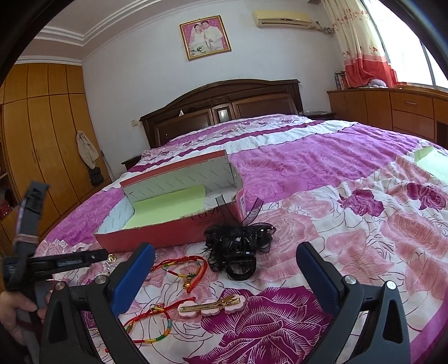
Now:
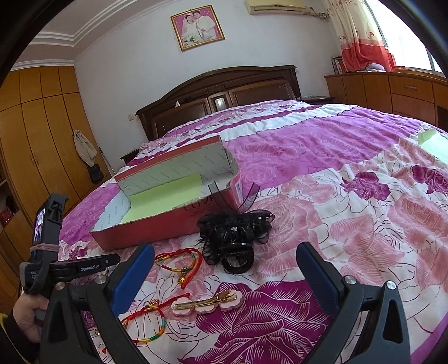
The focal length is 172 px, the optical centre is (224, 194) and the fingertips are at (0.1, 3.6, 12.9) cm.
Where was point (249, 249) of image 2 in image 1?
[252, 257]
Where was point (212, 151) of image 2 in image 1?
[217, 165]
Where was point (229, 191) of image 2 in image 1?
[235, 204]
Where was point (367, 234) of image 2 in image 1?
[360, 247]
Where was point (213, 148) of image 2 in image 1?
[218, 162]
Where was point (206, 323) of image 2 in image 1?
[211, 325]
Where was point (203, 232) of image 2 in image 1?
[209, 241]
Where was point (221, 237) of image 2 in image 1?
[227, 247]
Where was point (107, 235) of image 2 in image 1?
[112, 239]
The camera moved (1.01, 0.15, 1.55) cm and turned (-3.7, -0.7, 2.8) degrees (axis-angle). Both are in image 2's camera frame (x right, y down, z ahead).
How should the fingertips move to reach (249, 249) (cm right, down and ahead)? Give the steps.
Same point in image 1: (252, 257)
Lens distortion: small
Without the rotation = (252, 257) rotated by (3.7, 0.7, -2.8) degrees = (256, 243)
Disparity in x = 256 − 249 = 7 px, too small to triangulate
Depth by eye ≈ 15.2 cm
Right of the camera ≈ 2.3 cm
Down from the camera ≈ 5.0 cm
From the fingertips = (right, down, depth) − fingertips = (2.3, 5.0, 15.2) − (0.1, 3.6, 12.9) = (2.2, 1.4, 2.3) cm
Would closing now pinch that exact spot? no
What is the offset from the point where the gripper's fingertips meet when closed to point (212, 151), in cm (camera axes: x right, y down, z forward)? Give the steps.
Same point in image 1: (217, 165)
Lens distortion: small
Without the rotation = (217, 165) rotated by (3.7, 0.7, -2.8) degrees = (217, 154)
Disparity in x = 217 − 212 = 5 px, too small to triangulate
Depth by eye ≈ 32.7 cm
Right of the camera ≈ -2.4 cm
Down from the camera ≈ -8.4 cm
From the fingertips = (right, down, depth) − fingertips = (-2.4, -8.4, 32.7) − (0.1, 3.6, 12.9) = (-2.5, -12.0, 19.8) cm
Would closing now pinch that exact spot? no
